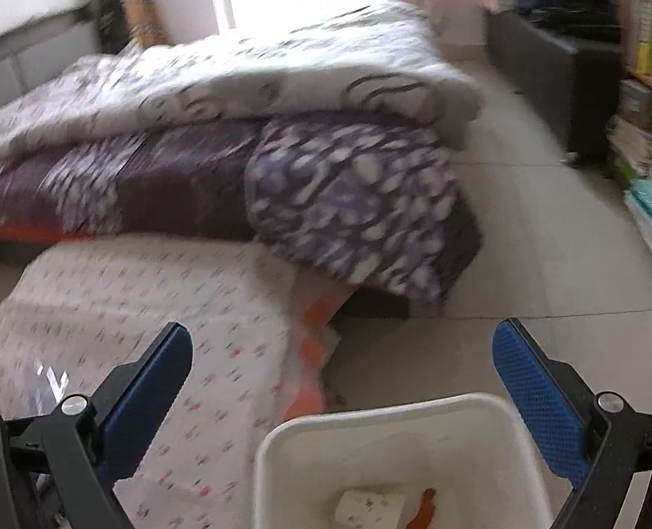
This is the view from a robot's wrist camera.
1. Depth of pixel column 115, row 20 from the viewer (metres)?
1.774 m
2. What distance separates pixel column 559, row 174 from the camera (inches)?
37.3 in
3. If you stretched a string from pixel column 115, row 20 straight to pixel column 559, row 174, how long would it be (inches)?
102.5 in
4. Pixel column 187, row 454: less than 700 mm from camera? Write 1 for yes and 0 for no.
1
